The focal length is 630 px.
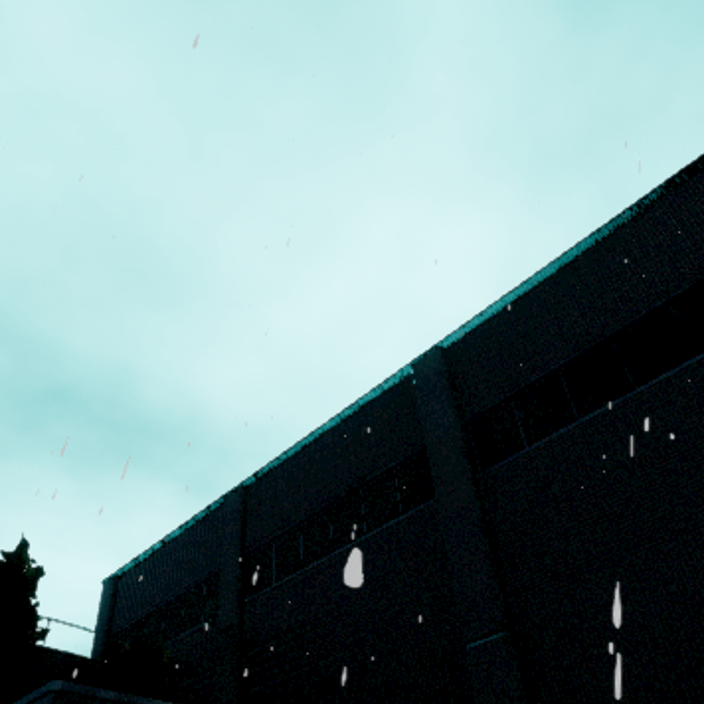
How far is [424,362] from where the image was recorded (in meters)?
16.4

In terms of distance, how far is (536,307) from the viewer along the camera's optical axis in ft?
49.0

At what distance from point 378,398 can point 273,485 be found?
442cm

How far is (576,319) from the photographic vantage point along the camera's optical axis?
1396cm

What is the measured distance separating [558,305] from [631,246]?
69.5 inches

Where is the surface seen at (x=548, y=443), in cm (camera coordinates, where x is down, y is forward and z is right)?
(186, 1274, 391)

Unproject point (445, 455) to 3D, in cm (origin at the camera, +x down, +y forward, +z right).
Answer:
(235, 1422, 212)

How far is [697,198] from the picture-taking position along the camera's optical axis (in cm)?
1344

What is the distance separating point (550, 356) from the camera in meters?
13.9

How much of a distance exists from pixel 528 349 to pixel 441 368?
2.23 meters

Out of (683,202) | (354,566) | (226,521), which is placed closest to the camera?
(354,566)

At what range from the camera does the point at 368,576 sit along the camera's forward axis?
1422 cm

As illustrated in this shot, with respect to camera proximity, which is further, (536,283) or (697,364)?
(536,283)

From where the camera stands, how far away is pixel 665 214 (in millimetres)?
13786

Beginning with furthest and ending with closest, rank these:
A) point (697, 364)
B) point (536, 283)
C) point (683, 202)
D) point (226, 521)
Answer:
point (226, 521)
point (536, 283)
point (683, 202)
point (697, 364)

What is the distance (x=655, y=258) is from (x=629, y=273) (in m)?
0.52

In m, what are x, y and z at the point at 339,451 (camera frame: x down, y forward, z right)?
(2.78, 17.42, -0.35)

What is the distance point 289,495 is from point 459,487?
6295 millimetres

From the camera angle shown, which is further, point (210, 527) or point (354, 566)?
point (210, 527)

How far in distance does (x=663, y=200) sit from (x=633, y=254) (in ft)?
4.05

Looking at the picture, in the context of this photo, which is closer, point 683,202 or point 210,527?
point 683,202

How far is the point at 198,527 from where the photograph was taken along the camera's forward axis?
68.5ft

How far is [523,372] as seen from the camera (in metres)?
14.2
